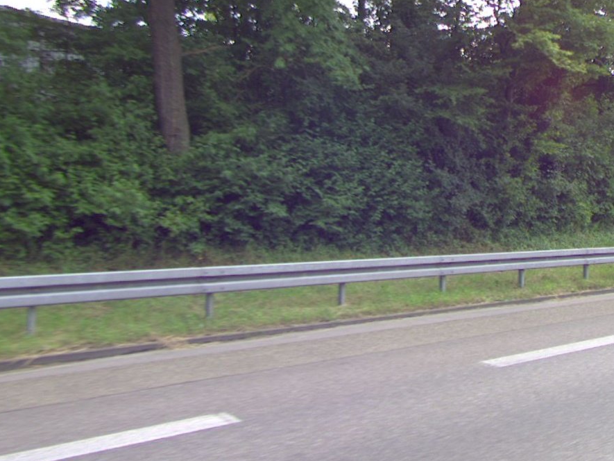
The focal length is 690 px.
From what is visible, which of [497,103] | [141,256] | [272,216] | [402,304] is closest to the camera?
[402,304]

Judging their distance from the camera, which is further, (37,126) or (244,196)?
(244,196)

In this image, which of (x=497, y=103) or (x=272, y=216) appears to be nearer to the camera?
(x=272, y=216)

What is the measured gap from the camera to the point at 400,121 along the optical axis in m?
14.8

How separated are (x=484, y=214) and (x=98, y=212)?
887 centimetres

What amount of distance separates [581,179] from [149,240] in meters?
12.5

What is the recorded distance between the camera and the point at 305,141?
13410mm

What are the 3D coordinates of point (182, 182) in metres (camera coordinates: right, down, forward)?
(-2.12, -0.80, 12.32)

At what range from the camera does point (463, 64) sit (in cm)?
1365

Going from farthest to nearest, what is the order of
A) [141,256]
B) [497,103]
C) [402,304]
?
1. [497,103]
2. [141,256]
3. [402,304]

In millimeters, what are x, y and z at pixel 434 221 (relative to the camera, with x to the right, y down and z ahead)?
(2844, -190, 15023)

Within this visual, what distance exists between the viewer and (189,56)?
510 inches

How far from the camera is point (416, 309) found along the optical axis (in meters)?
10.2

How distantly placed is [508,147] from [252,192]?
6.95 meters

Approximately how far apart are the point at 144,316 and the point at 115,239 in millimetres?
3229

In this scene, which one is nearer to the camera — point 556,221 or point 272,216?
point 272,216

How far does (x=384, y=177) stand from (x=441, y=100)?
123 inches

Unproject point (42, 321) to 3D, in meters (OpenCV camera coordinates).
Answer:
(-3.02, 1.01, 8.51)

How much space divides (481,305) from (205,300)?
14.1 feet

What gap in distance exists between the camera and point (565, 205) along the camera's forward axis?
18.1 meters

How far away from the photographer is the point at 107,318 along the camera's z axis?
330 inches

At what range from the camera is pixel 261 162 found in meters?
12.3

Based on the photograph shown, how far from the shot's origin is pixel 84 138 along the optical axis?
12692 millimetres
